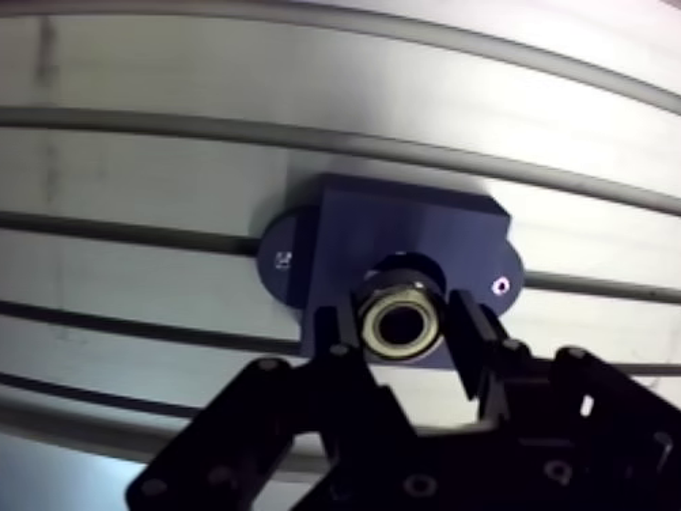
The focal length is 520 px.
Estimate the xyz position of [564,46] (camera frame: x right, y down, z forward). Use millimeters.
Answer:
(96, -88, 193)

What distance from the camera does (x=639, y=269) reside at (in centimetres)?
24.1

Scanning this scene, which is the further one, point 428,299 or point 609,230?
point 609,230

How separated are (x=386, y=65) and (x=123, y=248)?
0.453 feet

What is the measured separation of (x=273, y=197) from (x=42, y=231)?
0.11m

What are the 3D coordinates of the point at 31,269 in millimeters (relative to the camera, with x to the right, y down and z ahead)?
(-149, 7, 221)

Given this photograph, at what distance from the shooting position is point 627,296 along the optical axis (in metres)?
0.25

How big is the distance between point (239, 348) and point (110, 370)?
7.1 cm

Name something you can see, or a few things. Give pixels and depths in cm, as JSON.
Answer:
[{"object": "slotted aluminium table", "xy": [78, 163], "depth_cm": 20.2}, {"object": "dark blue housing", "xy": [343, 245], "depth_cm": 19.9}, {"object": "bearing", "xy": [401, 318], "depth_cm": 18.3}]

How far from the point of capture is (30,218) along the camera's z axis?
0.22m

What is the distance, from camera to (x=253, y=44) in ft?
0.62

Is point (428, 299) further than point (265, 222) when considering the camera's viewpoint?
No

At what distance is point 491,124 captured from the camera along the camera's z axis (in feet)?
0.68

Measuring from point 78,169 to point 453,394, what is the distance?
0.21m

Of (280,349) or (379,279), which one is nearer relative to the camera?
(379,279)

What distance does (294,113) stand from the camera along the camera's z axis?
20.0 cm

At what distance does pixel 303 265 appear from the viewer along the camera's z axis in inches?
8.42

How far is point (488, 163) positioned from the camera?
220 millimetres
